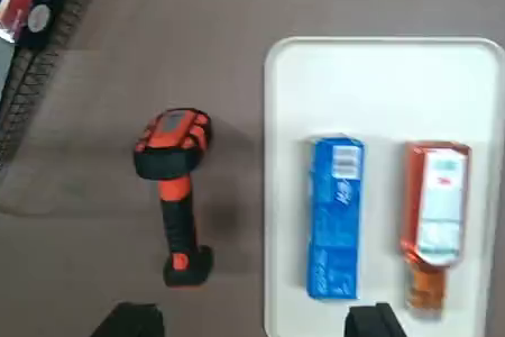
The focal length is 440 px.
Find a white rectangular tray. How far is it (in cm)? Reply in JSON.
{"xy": [383, 91], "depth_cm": 48.9}
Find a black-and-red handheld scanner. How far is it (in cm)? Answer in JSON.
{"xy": [173, 144], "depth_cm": 43.5}
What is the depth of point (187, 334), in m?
0.558
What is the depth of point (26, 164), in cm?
53.7
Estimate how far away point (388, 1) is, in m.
0.473
